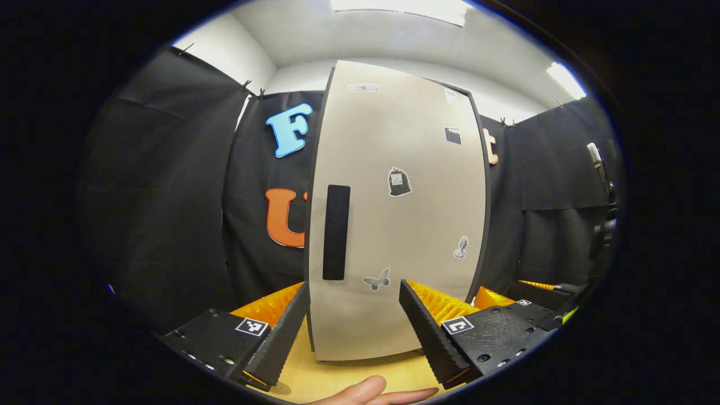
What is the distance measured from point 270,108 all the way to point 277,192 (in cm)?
59.9

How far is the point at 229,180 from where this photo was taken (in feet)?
2.463

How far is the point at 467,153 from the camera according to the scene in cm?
30.5

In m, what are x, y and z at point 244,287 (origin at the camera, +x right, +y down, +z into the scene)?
(-0.638, 0.523, 0.737)

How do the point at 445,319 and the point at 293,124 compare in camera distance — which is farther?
the point at 293,124

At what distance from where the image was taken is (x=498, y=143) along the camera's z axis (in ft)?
2.496

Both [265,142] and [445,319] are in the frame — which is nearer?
[445,319]

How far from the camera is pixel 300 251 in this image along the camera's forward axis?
0.770 meters

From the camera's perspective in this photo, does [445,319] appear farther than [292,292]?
No

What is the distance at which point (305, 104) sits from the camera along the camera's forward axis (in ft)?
2.731

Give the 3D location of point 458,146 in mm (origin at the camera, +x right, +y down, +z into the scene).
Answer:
(201, -133, 303)

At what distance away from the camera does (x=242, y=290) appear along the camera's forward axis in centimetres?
73.0

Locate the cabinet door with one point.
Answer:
(417,224)

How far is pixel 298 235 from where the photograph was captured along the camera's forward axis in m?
0.778

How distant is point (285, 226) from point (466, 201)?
746 millimetres

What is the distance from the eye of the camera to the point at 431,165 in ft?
0.971

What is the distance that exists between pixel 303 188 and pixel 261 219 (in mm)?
274

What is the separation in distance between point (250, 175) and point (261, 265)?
1.728ft
